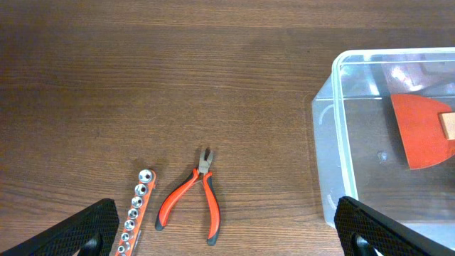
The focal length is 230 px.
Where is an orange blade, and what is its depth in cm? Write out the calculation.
Pixel: (429, 148)
Endpoints: (419, 96), (436, 163)
Span in pixels = √((436 - 419)² + (163 - 96)²) = 69 px
True span ≈ 8.8 cm
Depth = focal length × true span / span in pixels = 230 × 8.8 / 69 = 29.3 cm
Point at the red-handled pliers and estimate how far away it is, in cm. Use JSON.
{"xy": [200, 171], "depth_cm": 28.1}
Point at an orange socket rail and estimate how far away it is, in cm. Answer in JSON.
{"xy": [130, 235], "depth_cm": 26.1}
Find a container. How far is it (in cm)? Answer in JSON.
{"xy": [365, 173], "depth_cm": 28.8}
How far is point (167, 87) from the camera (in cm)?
32.5
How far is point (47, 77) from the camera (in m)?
0.332
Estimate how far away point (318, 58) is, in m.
0.333
